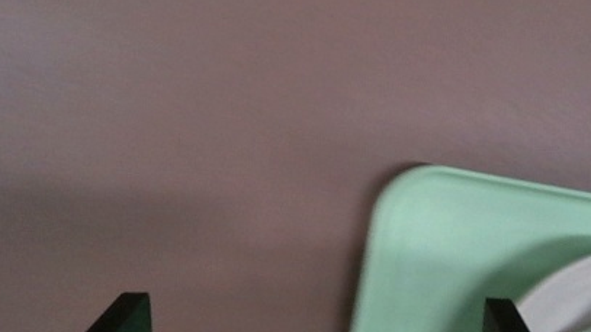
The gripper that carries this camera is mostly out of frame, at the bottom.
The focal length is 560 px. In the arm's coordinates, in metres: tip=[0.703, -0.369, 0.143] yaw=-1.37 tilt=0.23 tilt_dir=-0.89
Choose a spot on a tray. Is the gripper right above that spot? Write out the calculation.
Tray: pixel (459, 237)
Spot straight below the gripper: (281, 236)
Offset right in the image ≈ 0.101 m
Offset up in the image ≈ -0.005 m
Image right, in the arm's axes = (cos(yaw), sin(yaw)) = (cos(-1.37), sin(-1.37)) = (0.199, -0.980)
Image up, in the arm's axes = (-sin(yaw), cos(yaw)) = (0.980, 0.199)
Move = offset right × image right + offset up × image up = 0.101 × (0.199, -0.980) + (-0.005) × (0.980, 0.199) = (0.015, -0.100) m
Goal = tip + move = (0.703, -0.369) + (0.015, -0.100) = (0.718, -0.469) m
Distance to move = √(0.015² + (-0.100)²) = 0.101 m
Lined up (within 0.02 m)? 0.101 ≥ 0.02, so no
